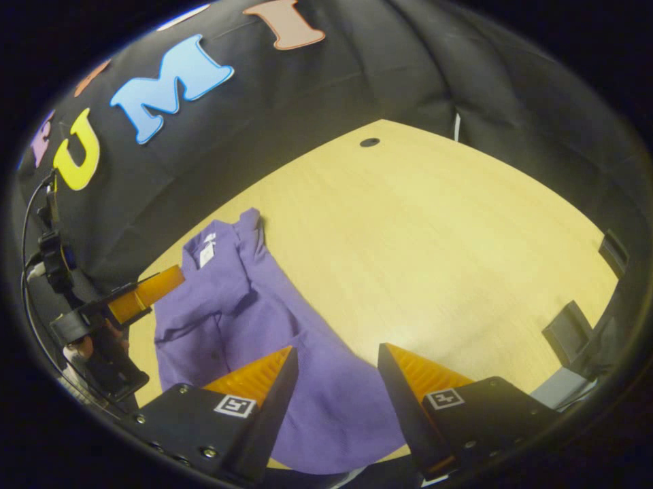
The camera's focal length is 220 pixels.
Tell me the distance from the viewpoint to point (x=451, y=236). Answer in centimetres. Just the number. 26.4
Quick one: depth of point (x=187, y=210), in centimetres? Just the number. 66.4
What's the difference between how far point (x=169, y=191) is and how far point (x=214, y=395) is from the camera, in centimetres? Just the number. 52.4
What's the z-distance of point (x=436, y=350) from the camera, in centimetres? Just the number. 18.1
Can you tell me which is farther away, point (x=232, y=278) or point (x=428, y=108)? point (x=428, y=108)
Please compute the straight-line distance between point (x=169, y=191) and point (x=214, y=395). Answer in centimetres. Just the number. 77.2
